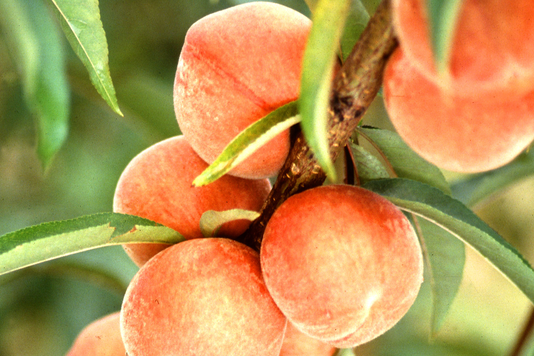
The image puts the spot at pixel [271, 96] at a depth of 45.5 centimeters.
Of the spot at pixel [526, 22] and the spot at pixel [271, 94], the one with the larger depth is the spot at pixel [271, 94].
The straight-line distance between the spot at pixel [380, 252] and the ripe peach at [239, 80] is 8.3 centimeters.
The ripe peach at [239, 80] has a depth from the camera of 45.5 centimeters.
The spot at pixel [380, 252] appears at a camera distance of 44.6 centimeters.
